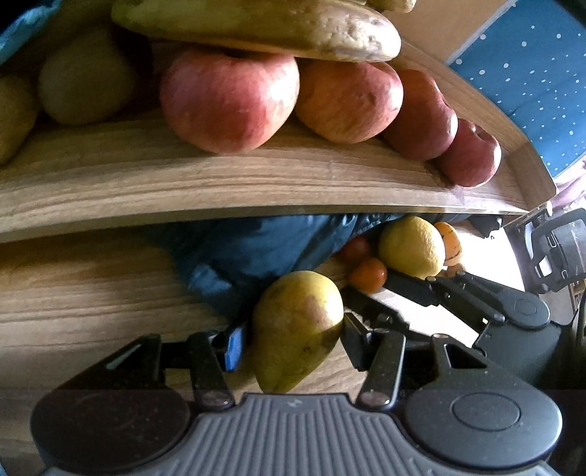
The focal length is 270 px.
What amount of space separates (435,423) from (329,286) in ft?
0.305

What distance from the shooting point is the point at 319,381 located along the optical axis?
172 mm

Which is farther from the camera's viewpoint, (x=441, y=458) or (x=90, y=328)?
(x=90, y=328)

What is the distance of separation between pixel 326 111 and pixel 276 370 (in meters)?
0.135

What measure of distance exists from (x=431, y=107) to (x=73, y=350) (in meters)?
0.278

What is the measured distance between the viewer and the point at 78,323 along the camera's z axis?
4.76 inches

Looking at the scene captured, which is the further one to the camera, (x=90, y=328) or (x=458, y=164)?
(x=458, y=164)

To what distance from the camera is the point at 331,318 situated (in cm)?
12.5

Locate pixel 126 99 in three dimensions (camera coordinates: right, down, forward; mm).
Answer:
(-81, -73, 95)

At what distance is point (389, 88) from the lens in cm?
12.0

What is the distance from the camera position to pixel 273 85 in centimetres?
9.0

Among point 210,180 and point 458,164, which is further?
point 458,164

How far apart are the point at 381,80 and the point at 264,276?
130 mm

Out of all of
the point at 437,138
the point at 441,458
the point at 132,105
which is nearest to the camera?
the point at 441,458

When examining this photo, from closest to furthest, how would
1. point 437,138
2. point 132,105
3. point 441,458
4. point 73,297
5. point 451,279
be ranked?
point 441,458
point 132,105
point 73,297
point 437,138
point 451,279

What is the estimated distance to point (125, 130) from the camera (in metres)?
0.106

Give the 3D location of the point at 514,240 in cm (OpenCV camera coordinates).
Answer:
(159.5, -9.2, 148.8)

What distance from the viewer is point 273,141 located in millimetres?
141

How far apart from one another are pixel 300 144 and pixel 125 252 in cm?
12.8

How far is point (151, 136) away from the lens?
0.111 m

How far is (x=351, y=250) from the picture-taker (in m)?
0.204

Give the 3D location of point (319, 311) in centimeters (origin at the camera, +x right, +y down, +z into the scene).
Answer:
(1.1, 2.8, 12.4)

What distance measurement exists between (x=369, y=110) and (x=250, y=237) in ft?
0.310
